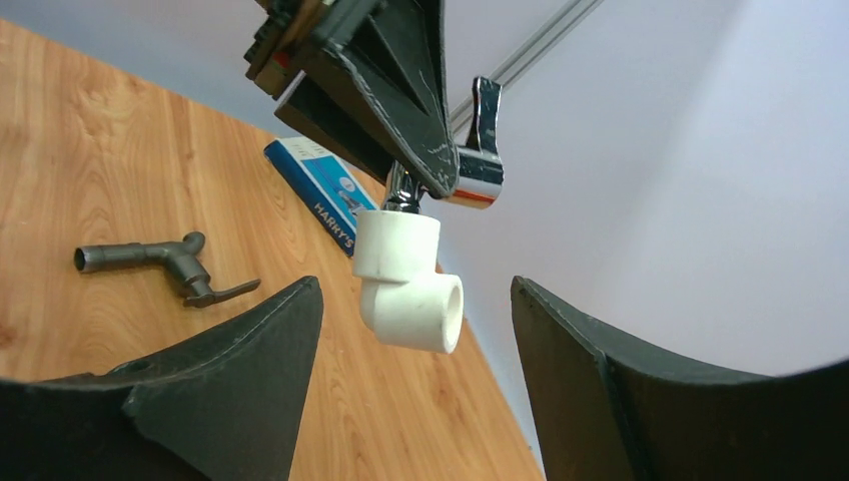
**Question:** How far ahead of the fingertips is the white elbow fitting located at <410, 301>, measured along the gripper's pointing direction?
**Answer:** 10 millimeters.

